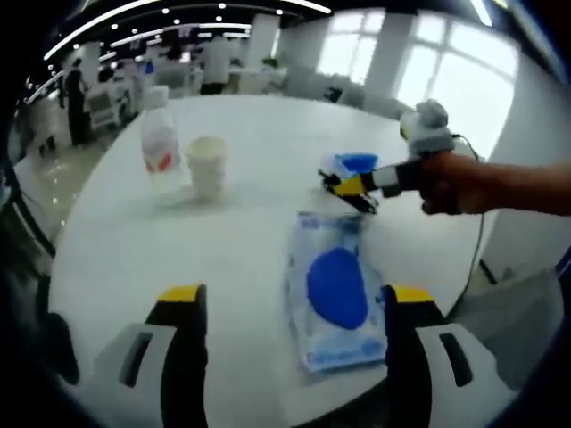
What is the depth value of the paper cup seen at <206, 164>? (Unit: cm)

The depth is 23.1 centimetres.

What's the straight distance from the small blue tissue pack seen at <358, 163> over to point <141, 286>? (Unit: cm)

Best guess: 46.1 centimetres.

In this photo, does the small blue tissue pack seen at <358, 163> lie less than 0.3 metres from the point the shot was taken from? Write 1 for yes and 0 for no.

0

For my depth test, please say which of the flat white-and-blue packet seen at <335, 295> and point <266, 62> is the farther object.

point <266, 62>

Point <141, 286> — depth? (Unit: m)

Its depth is about 0.156 metres.

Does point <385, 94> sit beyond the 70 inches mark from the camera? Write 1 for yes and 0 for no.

1

